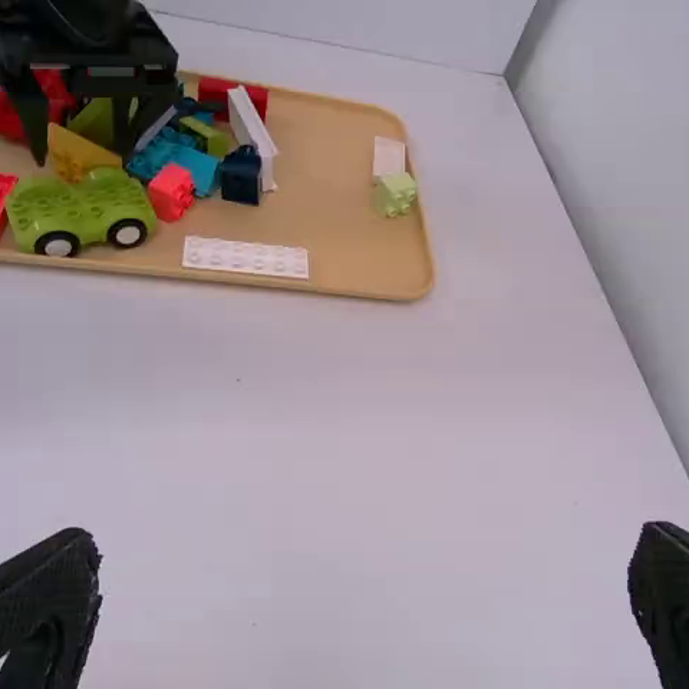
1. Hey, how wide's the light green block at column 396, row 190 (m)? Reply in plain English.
Around 0.038 m, I'd say.
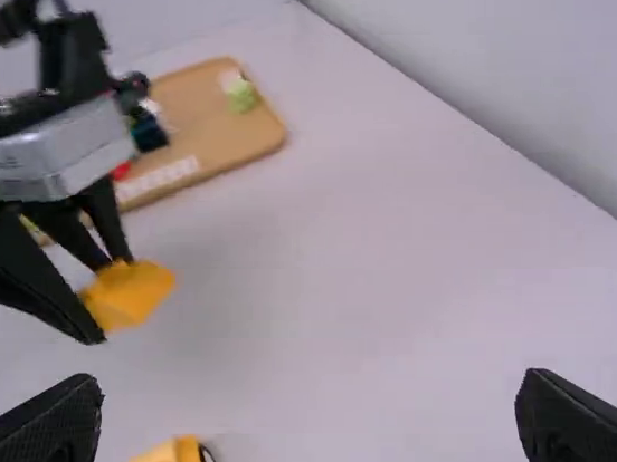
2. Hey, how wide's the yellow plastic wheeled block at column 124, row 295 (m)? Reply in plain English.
Around 0.039 m, I'd say.
